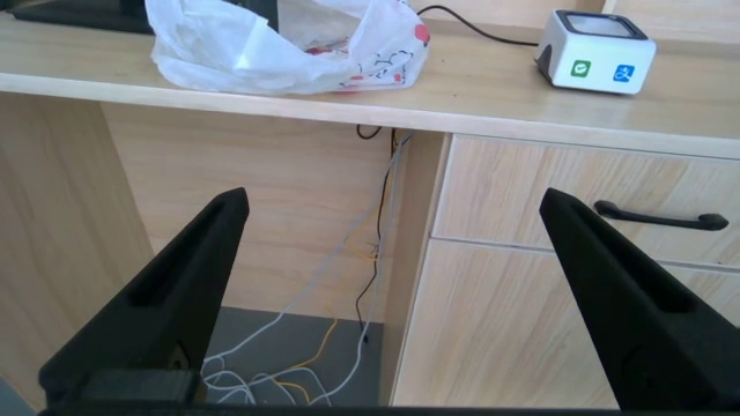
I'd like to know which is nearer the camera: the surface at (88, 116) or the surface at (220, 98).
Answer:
The surface at (220, 98).
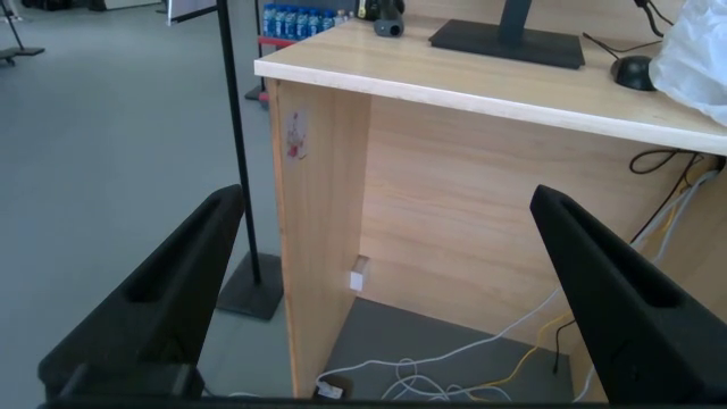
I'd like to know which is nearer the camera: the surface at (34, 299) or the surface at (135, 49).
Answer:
The surface at (34, 299).
